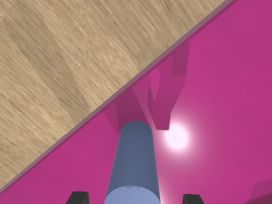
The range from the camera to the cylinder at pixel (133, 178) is 9.0 cm.
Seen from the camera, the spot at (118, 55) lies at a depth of 75.4 cm.
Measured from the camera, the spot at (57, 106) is 84.4 cm away.
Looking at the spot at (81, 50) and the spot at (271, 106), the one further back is the spot at (81, 50).
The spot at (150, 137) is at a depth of 13.7 cm.
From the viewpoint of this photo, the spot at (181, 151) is 16.4 cm away.
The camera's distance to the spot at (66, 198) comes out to 19.0 cm.
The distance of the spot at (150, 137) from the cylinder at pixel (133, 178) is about 5.0 cm.
